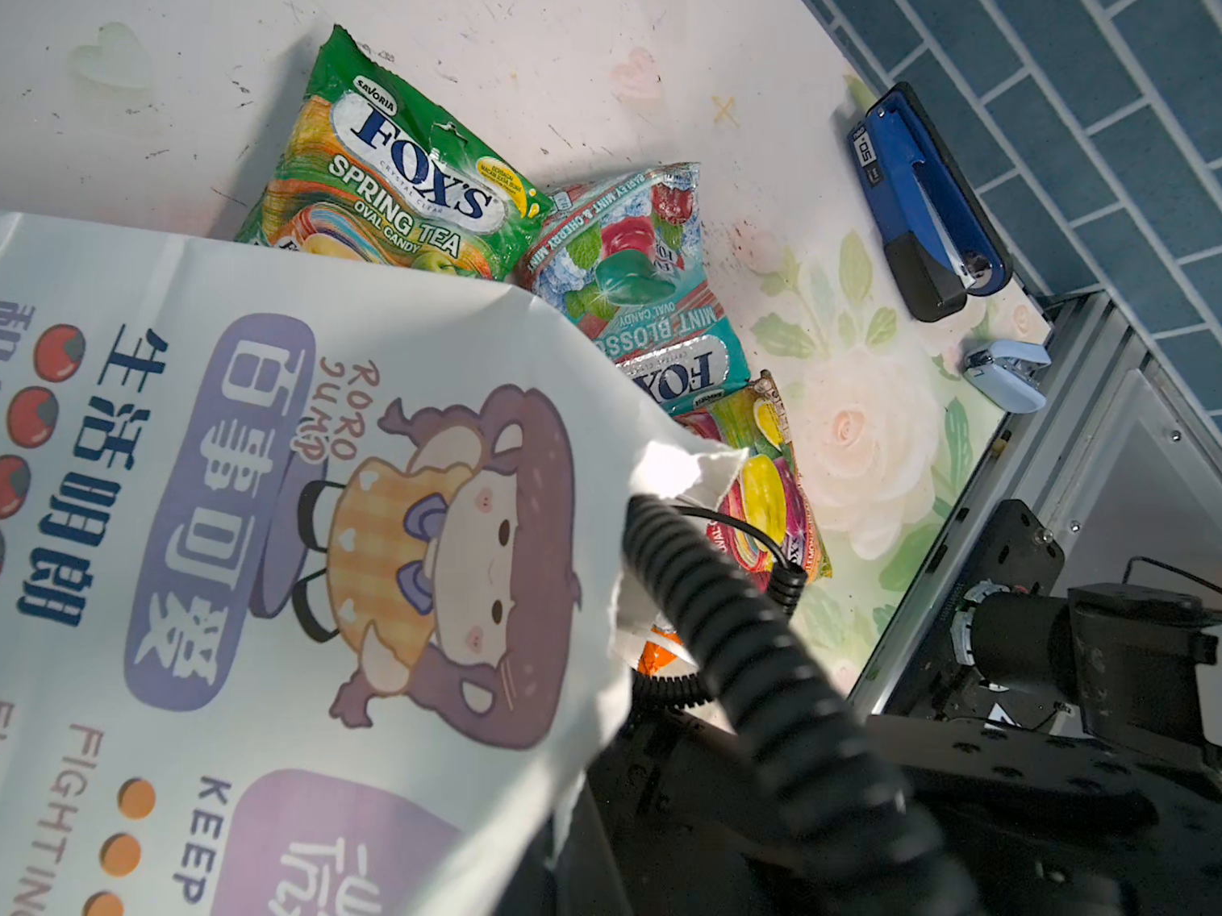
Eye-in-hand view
[request] If a lamp at the camera lit two equally pale objects, which would get less light, the dark blue stapler or the green packet at <389, 188>?
[reply] the dark blue stapler
[request] Suppose the robot is aiming for the dark blue stapler but is positioned above the green packet at <389, 188> by mistake. To fix this, should it move right or left?
[reply] right
[request] If the right half of the photo were blacked out, could you still see the green packet at <389, 188>?
[reply] yes
[request] If a portrait-mode effect kept the foreground crisp and blurred the background, which of the green packet at <389, 188> or the dark blue stapler would end up blurrier?
[reply] the dark blue stapler
